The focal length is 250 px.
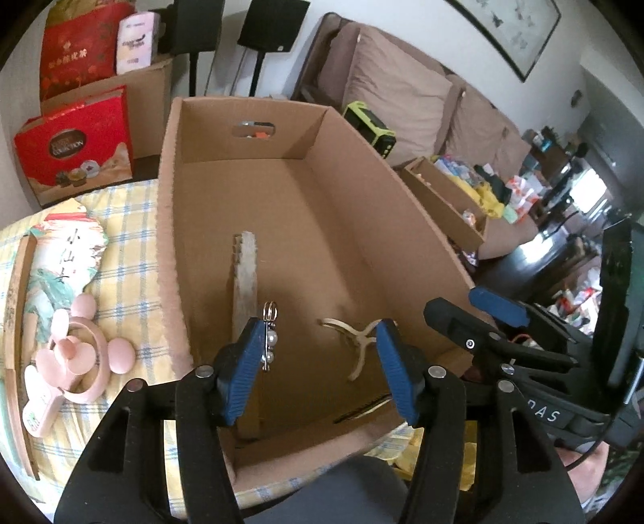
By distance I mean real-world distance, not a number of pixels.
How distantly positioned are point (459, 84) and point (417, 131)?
0.481 m

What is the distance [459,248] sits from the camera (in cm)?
76.6

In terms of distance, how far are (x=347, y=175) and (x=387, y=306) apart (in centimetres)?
18.2

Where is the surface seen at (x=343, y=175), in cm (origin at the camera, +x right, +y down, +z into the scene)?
(3.3, -12.0, 33.9)

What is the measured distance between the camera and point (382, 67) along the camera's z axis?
0.653 metres

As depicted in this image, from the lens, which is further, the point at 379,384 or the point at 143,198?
the point at 143,198

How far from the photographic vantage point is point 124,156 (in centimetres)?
42.0

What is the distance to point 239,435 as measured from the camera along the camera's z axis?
0.520 feet

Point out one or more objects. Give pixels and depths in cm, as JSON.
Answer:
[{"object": "checked tablecloth", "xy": [117, 258], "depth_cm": 21.1}]

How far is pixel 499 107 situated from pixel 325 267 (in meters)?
2.068

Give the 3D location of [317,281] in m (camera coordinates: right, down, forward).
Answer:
(-0.003, 0.024, 0.279)

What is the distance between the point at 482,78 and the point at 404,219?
5.457ft

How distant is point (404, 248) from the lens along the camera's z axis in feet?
0.861

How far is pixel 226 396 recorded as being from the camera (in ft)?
0.218

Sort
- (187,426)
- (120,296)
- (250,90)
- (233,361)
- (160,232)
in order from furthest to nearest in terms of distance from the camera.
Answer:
1. (250,90)
2. (120,296)
3. (160,232)
4. (233,361)
5. (187,426)

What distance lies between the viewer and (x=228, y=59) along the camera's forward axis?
65.3 centimetres

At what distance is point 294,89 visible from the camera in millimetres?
858

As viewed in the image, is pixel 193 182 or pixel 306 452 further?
pixel 193 182
